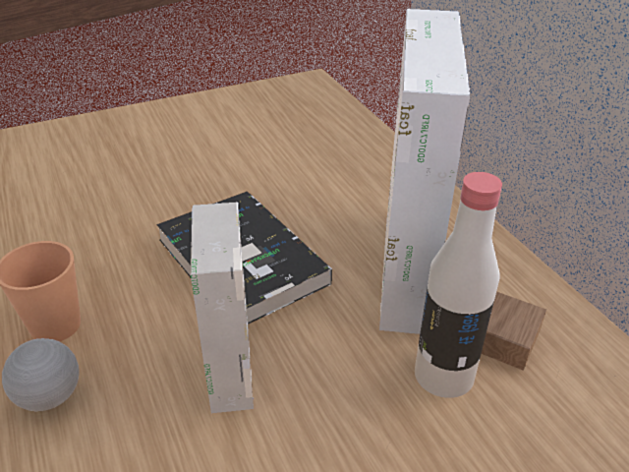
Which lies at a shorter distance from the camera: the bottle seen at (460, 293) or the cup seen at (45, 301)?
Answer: The bottle
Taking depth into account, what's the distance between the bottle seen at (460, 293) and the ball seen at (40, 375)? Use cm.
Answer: 37.6 cm
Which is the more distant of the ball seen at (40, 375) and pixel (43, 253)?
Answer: Pixel (43, 253)
